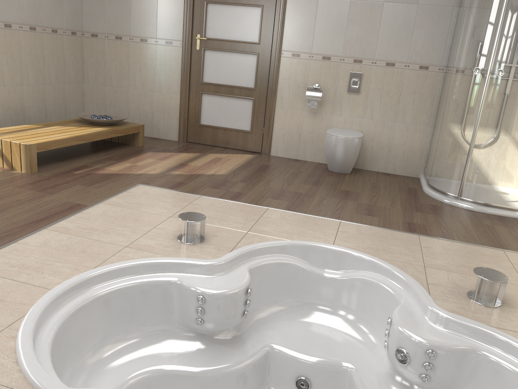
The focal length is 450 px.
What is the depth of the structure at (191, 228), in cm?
244.9
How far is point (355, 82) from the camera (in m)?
4.351
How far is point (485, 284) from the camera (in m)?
2.038
